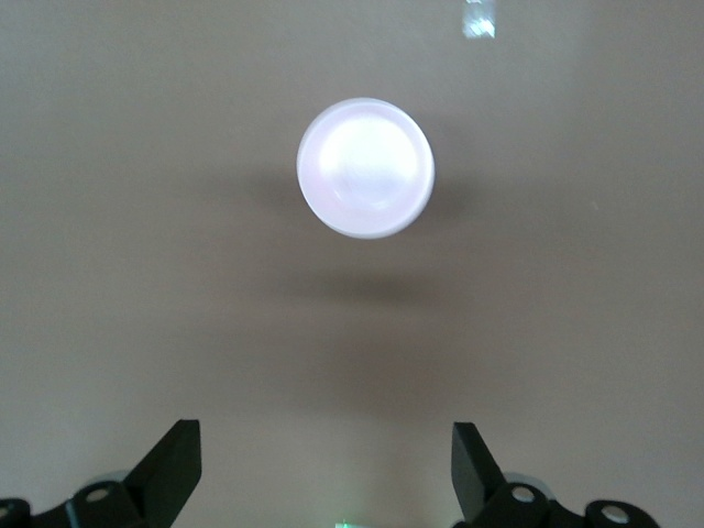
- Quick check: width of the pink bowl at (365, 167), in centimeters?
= 12.0
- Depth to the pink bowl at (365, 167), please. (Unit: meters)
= 0.417
